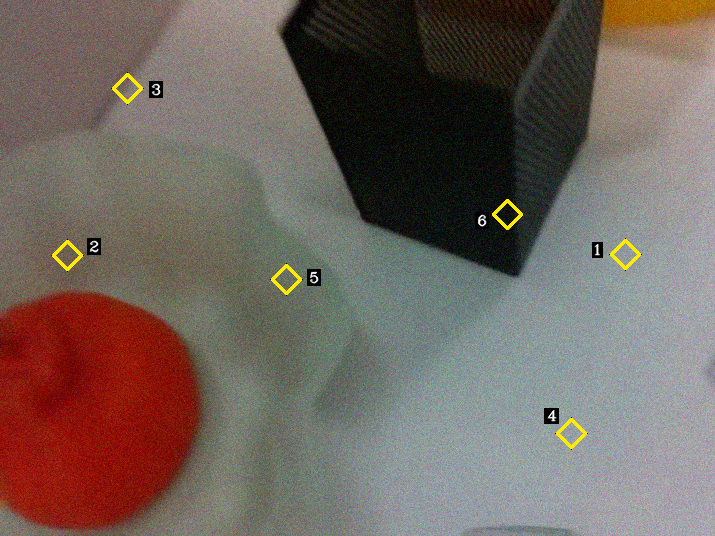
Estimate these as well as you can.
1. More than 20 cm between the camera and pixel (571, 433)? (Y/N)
Y.
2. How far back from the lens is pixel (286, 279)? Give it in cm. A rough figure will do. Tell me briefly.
It's about 24 cm away.
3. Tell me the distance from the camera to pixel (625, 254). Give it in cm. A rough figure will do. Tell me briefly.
The camera is 26 cm from pixel (625, 254).
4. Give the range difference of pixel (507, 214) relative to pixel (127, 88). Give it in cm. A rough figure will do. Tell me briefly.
Around -13 cm, I think.
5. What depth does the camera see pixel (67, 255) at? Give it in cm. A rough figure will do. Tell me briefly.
Roughly 28 cm from the viewpoint.
